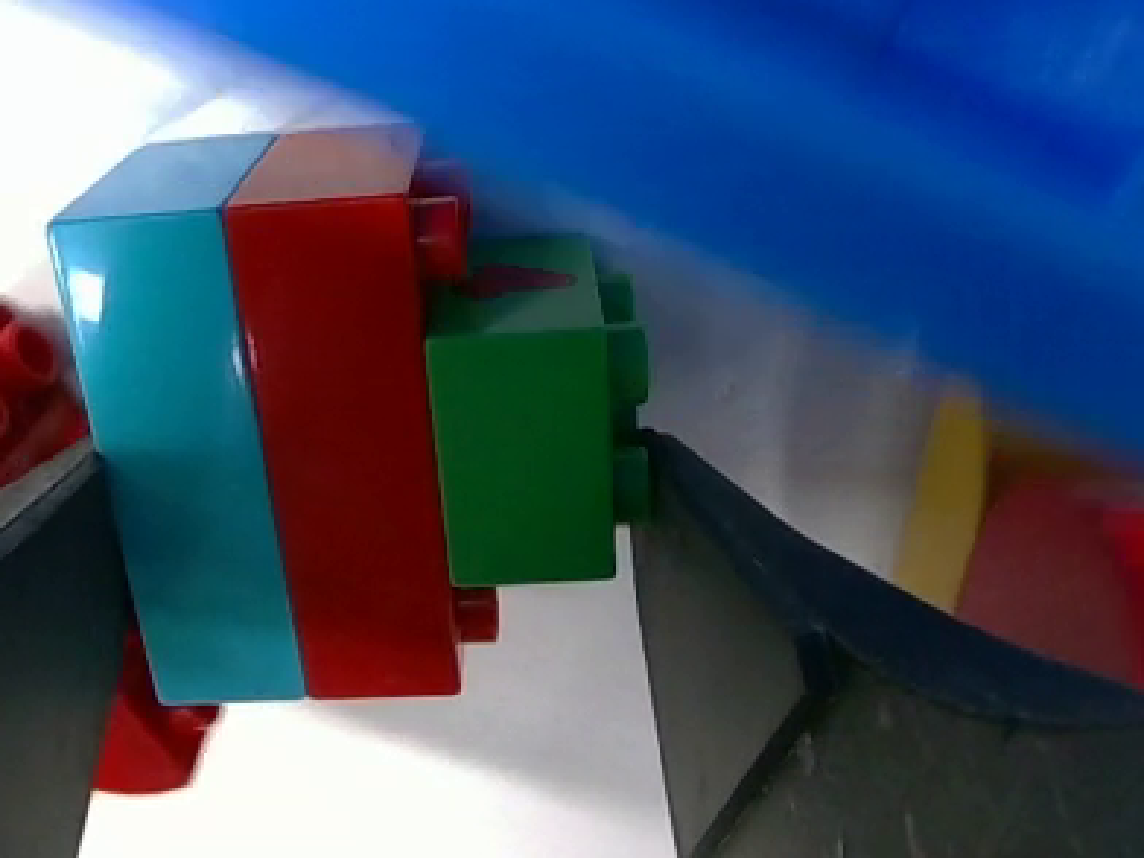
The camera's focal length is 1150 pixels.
Where the red brick at <339, 410> is the reference, is the teal brick at <167, 424> right or left of it in the photo?
A. right
B. left
=> B.
Is the green brick at <526, 415> too wide to fit between gripper fingers opened all the way to 3.8 cm?
A. No
B. Yes
=> A.
To end up at the red brick at <339, 410>, should the green brick at <526, 415> be nudged left or right?
A. right
B. left
=> B.
